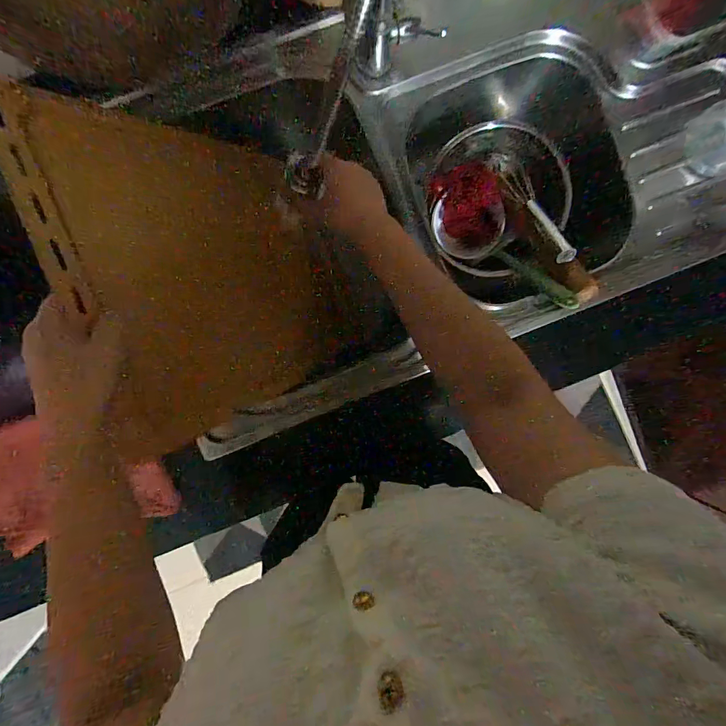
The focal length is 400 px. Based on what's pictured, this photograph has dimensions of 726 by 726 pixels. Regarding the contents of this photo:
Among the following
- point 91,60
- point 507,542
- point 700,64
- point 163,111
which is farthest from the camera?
point 700,64

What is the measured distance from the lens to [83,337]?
454 mm

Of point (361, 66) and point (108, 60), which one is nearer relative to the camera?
point (108, 60)

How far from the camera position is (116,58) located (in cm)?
41.1

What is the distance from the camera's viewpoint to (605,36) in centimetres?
53.3

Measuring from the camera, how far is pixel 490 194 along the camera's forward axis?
615 millimetres

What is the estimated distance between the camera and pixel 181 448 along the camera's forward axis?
510 mm

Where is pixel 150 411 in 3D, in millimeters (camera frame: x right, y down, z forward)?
(-264, 60, 492)

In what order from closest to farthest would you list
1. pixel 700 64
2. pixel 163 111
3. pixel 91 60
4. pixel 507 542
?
1. pixel 507 542
2. pixel 91 60
3. pixel 163 111
4. pixel 700 64

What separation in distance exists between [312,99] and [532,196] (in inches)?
13.19

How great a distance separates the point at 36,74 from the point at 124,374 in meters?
0.31

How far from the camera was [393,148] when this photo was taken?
0.52 metres

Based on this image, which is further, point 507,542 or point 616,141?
point 616,141

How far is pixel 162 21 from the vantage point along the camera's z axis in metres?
0.41

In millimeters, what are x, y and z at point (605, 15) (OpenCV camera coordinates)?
(322, -463, 527)

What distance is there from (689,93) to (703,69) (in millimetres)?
27

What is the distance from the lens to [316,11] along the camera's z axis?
465mm

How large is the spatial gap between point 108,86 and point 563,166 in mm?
573

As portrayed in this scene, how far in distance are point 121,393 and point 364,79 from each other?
49.6cm

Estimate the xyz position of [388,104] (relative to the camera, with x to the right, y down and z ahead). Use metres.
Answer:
(0.033, -0.333, 0.510)

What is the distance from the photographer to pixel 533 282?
55.7 centimetres

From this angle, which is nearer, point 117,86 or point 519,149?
point 117,86

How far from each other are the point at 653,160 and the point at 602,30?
189 mm
